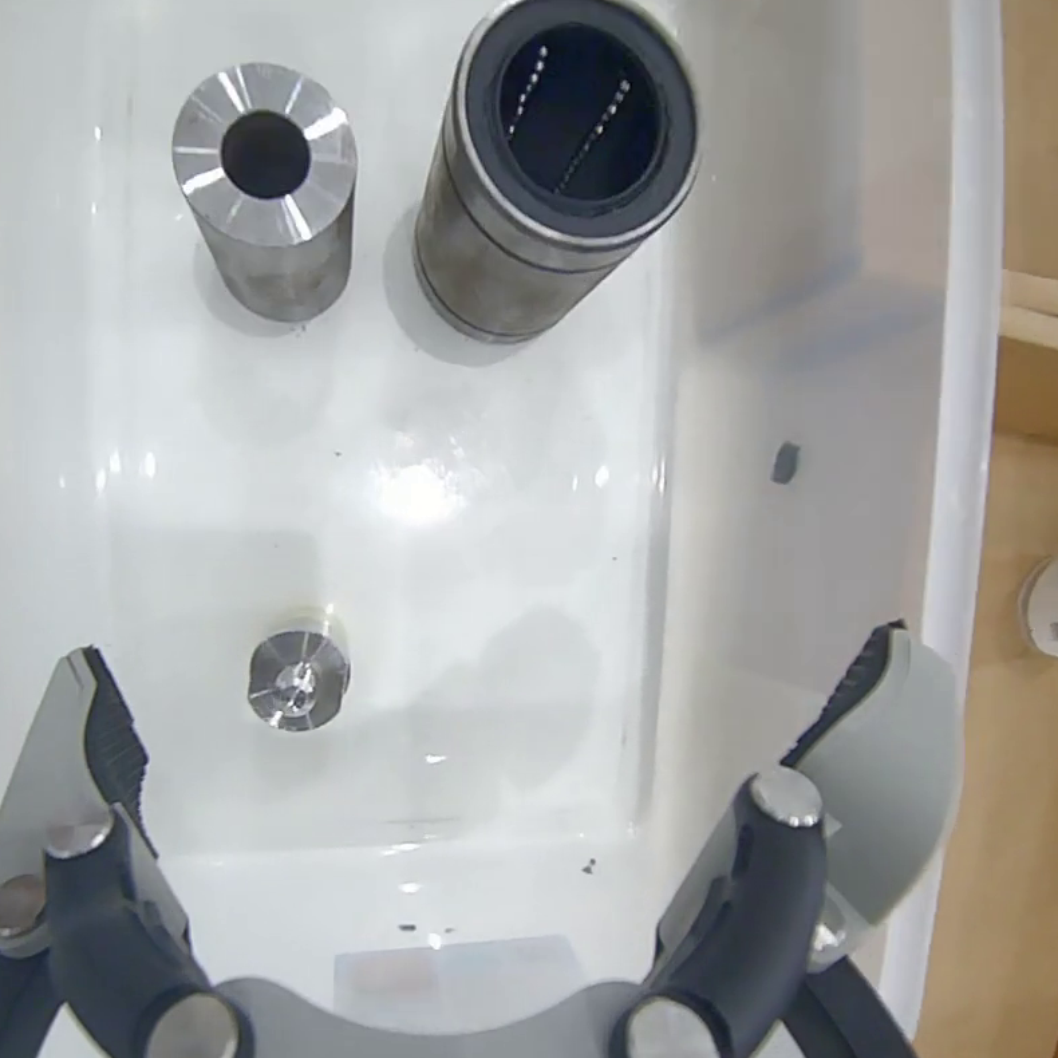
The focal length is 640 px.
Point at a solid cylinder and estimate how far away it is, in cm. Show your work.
Location: (265, 160)
Endpoints: (198, 224), (355, 154)
Size in pixels = √((355 − 198)² + (224 − 154)²) = 172 px
Actual size ≈ 3.6 cm
Depth = focal length × actual size / size in pixels = 640 × 3.6 / 172 = 13.4 cm
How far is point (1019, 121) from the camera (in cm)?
20.7
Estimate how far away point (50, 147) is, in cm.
16.6
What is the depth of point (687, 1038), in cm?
5.6
